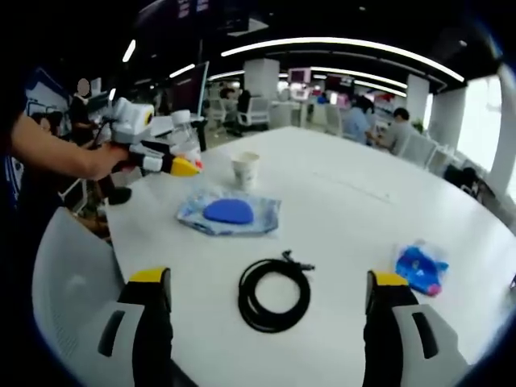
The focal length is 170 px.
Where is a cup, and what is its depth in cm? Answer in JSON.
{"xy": [240, 168], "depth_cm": 40.1}
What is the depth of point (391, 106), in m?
3.915
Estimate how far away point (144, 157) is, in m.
0.218
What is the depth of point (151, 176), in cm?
50.8
